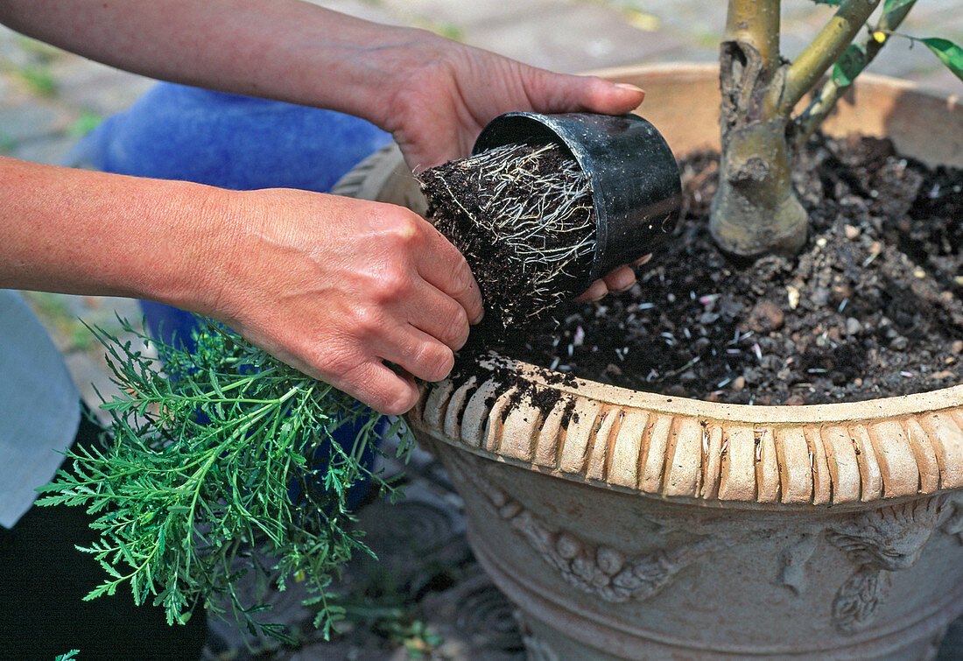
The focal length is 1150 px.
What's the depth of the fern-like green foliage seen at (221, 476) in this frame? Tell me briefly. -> Estimated at 46.8 cm.
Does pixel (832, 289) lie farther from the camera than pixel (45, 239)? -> yes
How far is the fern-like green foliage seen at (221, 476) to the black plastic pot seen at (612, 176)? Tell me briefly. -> Around 20.3 cm.
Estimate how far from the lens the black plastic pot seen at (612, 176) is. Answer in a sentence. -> The black plastic pot seen at (612, 176) sits about 47.8 cm away.
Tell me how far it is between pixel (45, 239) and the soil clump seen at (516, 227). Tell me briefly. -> Looks like 18.1 cm.
